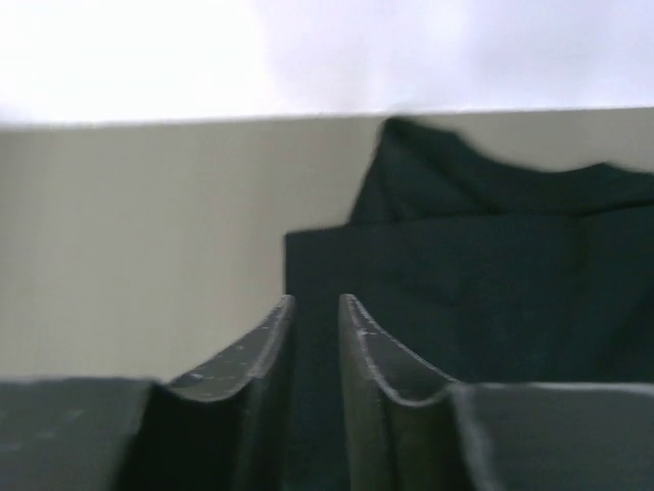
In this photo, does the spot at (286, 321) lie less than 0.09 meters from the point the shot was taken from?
No.

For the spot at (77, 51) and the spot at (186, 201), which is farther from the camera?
spot at (186, 201)

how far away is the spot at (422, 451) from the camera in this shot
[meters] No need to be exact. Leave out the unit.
0.04

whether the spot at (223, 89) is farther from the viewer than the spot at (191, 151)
No.

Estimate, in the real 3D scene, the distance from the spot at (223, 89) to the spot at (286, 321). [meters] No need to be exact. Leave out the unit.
0.24

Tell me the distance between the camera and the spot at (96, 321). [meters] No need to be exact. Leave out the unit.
0.36

